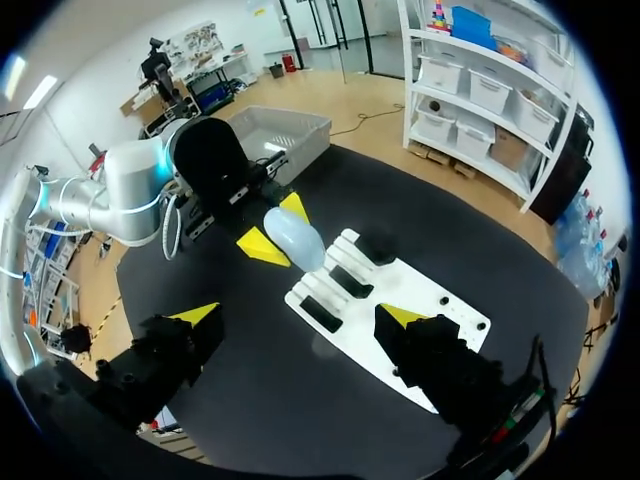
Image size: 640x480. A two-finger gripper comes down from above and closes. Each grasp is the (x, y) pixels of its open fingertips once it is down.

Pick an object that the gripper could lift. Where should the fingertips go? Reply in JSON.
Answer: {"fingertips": [[346, 248], [401, 263]]}

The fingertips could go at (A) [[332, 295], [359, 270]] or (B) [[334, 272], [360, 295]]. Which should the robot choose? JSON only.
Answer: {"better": "A", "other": "finger_hits_object"}

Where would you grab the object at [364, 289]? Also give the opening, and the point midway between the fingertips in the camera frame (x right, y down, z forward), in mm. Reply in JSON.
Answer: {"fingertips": [[342, 297], [359, 274]], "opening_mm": 42, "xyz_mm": [62, 74, 289]}

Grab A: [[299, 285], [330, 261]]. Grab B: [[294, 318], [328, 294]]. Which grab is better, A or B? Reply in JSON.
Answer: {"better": "B", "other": "misses"}

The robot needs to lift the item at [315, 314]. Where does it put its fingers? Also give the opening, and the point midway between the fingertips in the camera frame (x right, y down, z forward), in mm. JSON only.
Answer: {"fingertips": [[312, 328], [332, 305]], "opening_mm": 42, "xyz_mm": [22, 116, 278]}

